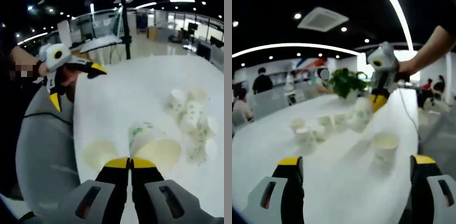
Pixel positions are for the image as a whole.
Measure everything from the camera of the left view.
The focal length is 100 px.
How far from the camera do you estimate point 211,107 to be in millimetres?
261

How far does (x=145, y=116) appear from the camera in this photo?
1.013 feet

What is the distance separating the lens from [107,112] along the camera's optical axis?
1.152 ft

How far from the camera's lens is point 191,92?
0.763 ft

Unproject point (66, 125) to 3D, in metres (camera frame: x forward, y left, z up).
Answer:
(0.340, 0.173, -0.049)

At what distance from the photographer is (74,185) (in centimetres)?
22.1

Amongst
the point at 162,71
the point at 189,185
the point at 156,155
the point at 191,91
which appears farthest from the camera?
the point at 162,71

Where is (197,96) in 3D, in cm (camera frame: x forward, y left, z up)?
(22.0, -26.3, 5.2)

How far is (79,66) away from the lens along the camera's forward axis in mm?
257

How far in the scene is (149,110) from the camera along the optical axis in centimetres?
31.8

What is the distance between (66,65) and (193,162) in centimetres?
45.0

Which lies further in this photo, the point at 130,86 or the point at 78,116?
the point at 130,86

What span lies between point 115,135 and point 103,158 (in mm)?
79

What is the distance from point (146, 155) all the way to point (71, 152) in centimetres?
28.3

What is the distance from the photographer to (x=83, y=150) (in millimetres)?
279

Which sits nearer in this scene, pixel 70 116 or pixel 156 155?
pixel 156 155

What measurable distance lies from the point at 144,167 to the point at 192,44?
17.702 ft
